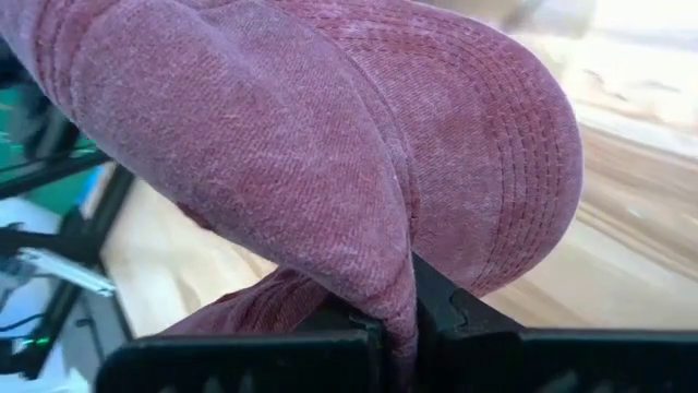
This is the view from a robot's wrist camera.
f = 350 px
[request] How far apart, point to point, are the stitched brim located at (514,165) and point (664,58), in cm? Format: JSON
[reply] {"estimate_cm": 20.0}
[request] Distance between point (458,139) and point (558,63) please
(Unit: cm) Format: JSON
[reply] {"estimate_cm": 21.0}
[request] Give the depth of point (558,63) relative to the camera. (Unit: cm) Format: JSON
[reply] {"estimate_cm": 26.5}
[request] What's the z-distance of point (358,167) from the camera, in cm? Format: JSON
[reply] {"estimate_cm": 8.0}
